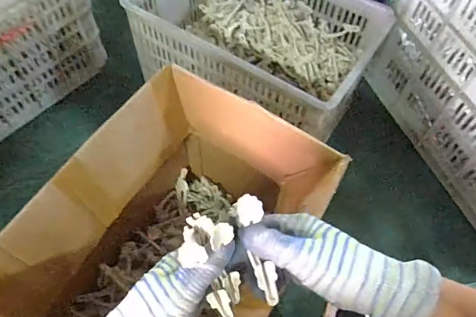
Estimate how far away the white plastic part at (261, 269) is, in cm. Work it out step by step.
Opposite edges: (245, 194), (270, 306)
Physical size: about 9.3 cm
Size in the image = sqrt((270 - 245)^2 + (306 - 194)^2) = 115 px
Focal length: about 400 px
Depth = focal length * physical size / size in the image = 400 * 9.3 / 115 = 32.3 cm
